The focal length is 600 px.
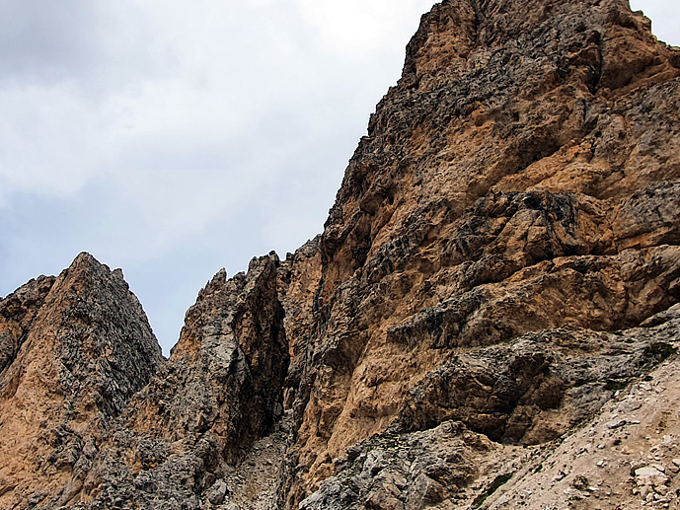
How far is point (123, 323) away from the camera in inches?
2068

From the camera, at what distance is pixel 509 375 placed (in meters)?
21.9

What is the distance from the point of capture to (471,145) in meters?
32.9

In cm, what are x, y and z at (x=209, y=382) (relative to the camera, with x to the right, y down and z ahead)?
(-856, 832, 3892)

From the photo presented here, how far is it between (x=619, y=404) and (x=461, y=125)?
783 inches

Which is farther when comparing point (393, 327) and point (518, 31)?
point (518, 31)

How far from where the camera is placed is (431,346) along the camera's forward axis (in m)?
25.7

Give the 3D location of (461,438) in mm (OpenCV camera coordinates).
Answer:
(4255, 6463, 21427)

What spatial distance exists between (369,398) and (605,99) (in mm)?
19160

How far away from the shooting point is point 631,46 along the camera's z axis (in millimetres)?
31286

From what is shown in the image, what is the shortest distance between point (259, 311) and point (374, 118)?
16.9 meters

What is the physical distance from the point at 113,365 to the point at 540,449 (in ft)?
121

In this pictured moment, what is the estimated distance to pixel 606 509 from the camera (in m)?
14.5

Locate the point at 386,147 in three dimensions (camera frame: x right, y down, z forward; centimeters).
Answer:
(302, -711, 3942)

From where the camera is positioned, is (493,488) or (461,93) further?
(461,93)

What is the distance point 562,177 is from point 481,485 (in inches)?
595

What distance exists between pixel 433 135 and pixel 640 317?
17311 mm

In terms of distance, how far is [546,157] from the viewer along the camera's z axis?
2992 centimetres

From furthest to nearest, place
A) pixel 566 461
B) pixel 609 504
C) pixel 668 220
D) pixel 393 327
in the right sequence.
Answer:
pixel 393 327 → pixel 668 220 → pixel 566 461 → pixel 609 504

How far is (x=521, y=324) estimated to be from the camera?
23.3 meters

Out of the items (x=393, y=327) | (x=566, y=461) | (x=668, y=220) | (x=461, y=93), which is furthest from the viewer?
(x=461, y=93)

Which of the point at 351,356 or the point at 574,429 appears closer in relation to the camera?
the point at 574,429

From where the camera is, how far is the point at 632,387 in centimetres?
1907
